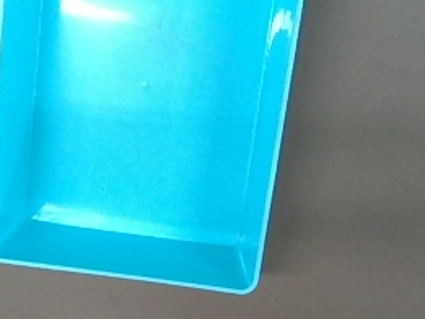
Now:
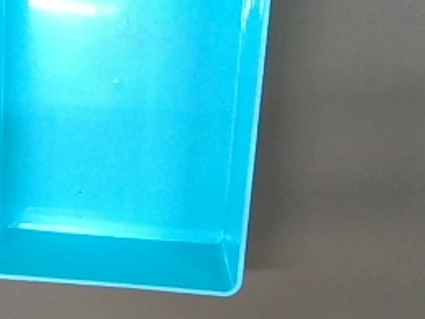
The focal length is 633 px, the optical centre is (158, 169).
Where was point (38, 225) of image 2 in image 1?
[60, 218]
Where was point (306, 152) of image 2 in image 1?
[323, 162]
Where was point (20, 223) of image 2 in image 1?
[43, 215]
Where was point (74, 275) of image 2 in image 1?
[96, 267]
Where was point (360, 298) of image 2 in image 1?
[366, 306]
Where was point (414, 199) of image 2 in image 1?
[423, 213]
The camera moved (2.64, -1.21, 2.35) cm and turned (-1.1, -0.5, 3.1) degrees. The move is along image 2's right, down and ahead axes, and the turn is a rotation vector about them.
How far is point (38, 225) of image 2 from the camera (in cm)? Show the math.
Same point in image 1: (60, 218)
Lens distortion: small
With the camera's turn undone = (60, 218) rotated by (1.1, 0.5, -3.1) degrees = (68, 211)
Parallax in x = 68 - 38 = 30 px
Pixels from centre = 68 - 158 = -90 px
Depth = (focal length * move right - pixels from centre * move ahead) / parallax = (633 * 2.64 - (-90) * 2.35) / 30 = (1671.12 - (-211.5)) / 30 = 1882.62 / 30 = 62.8 cm
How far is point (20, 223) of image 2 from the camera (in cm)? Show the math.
Same point in image 1: (43, 215)
Lens distortion: small
With the camera's turn undone = (43, 215) rotated by (1.1, 0.5, -3.1) degrees = (51, 209)
Parallax in x = 51 - 20 = 31 px
Pixels from centre = 51 - 158 = -107 px
Depth = (focal length * move right - pixels from centre * move ahead) / parallax = (633 * 2.64 - (-107) * 2.35) / 31 = (1671.12 - (-251.45)) / 31 = 1922.57 / 31 = 62.0 cm
